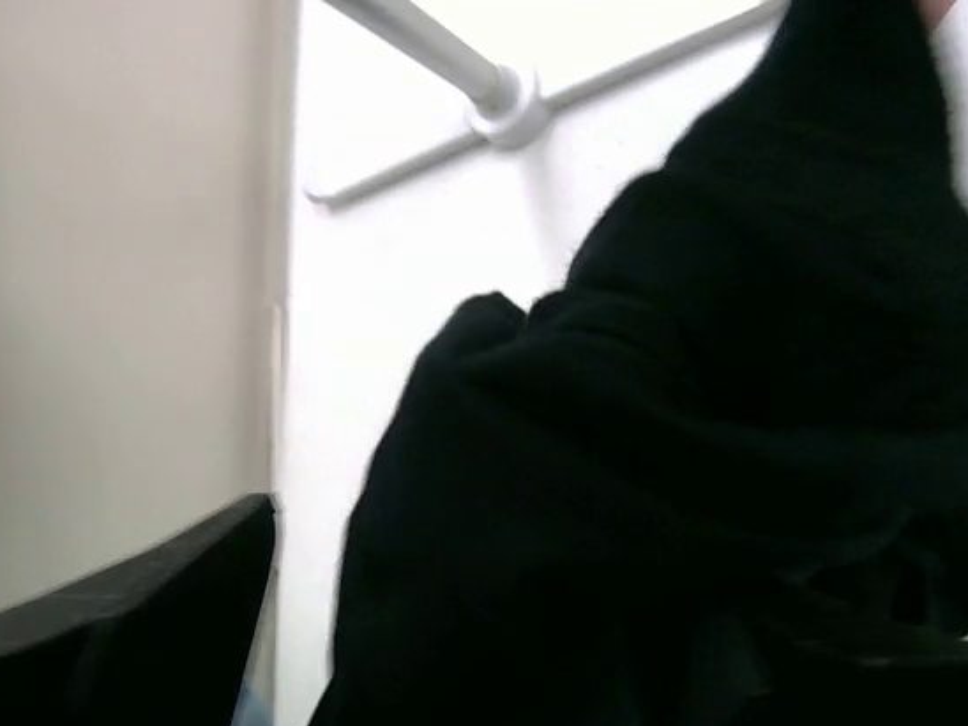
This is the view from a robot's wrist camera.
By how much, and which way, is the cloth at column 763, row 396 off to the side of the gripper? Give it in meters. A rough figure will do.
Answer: Right 0.05 meters
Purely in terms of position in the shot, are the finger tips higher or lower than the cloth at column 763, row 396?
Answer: Lower
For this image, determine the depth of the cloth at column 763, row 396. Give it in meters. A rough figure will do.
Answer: 0.10 meters
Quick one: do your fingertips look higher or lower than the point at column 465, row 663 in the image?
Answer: Higher
